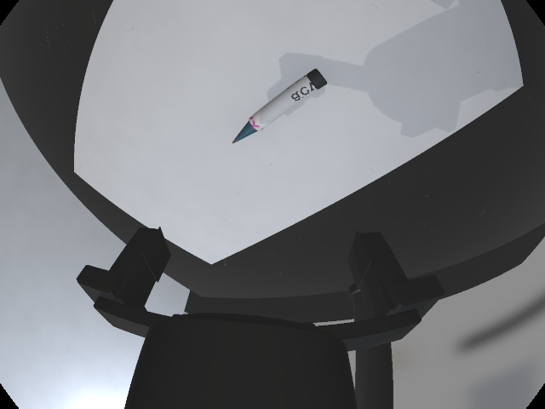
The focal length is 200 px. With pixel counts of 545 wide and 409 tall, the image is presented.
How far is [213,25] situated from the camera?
0.107 meters

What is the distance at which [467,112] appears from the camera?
0.387ft

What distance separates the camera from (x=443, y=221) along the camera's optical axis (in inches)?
9.06

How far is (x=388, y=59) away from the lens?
0.111 metres

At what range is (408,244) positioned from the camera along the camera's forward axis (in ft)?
0.911

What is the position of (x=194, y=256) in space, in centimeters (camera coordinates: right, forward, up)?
(-15.1, 36.4, -10.0)

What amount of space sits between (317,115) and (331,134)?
0.073 feet

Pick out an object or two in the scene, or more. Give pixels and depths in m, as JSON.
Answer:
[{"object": "marker", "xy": [283, 103], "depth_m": 0.139}]

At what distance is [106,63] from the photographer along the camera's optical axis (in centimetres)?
11.8

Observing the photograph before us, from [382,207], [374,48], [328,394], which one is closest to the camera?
[328,394]

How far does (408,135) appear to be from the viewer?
0.507ft

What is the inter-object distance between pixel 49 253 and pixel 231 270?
0.429 metres

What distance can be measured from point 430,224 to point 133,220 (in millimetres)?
493

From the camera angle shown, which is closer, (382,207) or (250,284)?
(382,207)

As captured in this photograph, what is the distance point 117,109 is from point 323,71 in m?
0.210

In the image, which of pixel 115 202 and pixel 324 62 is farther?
pixel 115 202

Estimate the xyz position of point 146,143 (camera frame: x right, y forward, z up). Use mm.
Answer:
(-140, 189, 68)

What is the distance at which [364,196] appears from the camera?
0.710 feet
